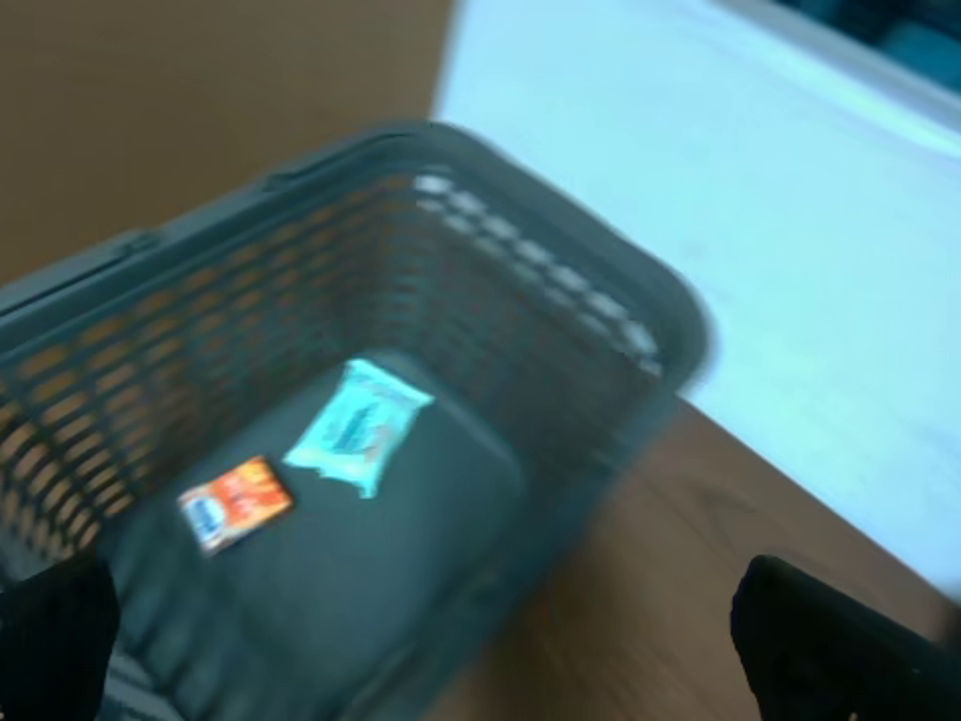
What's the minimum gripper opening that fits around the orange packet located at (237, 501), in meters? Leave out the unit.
0.073
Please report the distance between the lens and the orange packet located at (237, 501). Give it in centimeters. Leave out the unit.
52.7
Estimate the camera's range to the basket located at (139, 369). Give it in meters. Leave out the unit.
0.437
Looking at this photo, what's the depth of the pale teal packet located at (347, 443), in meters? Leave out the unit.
0.592
